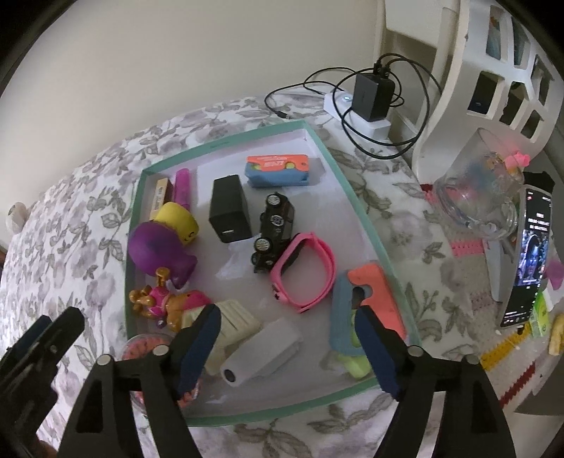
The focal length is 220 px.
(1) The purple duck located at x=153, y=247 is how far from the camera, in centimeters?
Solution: The camera is 15.0 cm from the purple duck located at x=153, y=247.
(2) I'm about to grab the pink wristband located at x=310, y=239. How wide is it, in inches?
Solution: The pink wristband located at x=310, y=239: about 1.8 in.
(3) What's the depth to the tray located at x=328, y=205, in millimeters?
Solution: It's roughly 213 mm from the lens.
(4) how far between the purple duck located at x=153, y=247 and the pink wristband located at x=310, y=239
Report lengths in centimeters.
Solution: Estimated: 12.9 cm.
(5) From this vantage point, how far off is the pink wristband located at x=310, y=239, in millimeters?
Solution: 181 mm from the camera.
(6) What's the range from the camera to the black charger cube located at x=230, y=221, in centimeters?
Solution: Looks like 17.7 cm.
